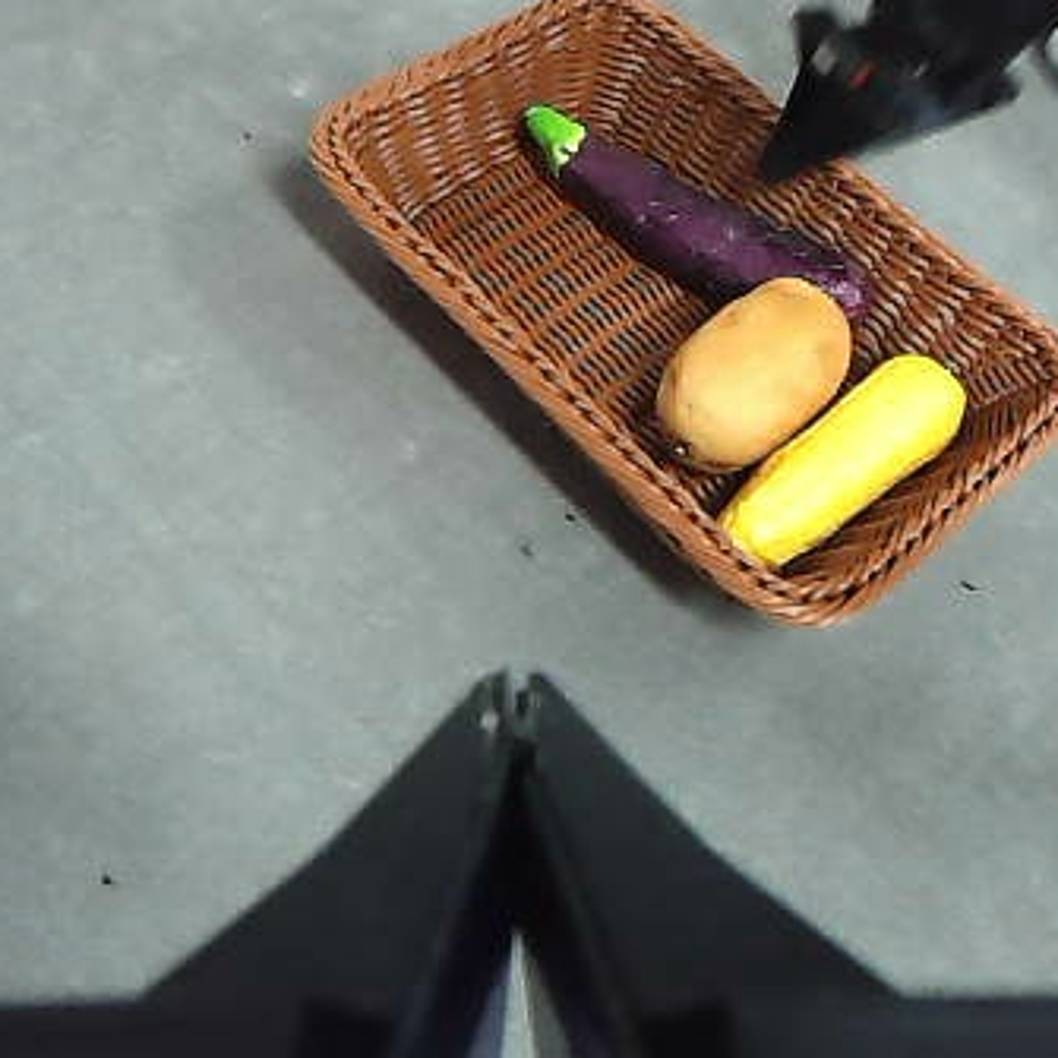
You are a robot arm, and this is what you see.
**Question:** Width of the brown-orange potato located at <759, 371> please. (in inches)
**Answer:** 2.2 inches

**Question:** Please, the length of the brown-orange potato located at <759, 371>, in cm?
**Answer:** 8.8 centimeters

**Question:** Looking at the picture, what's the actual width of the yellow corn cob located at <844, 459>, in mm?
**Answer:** 38 millimeters

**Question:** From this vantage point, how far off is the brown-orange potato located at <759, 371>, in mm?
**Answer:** 551 millimeters

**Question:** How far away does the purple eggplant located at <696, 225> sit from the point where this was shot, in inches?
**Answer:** 24.2 inches

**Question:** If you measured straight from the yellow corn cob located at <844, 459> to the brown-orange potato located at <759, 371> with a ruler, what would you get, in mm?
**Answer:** 47 millimeters

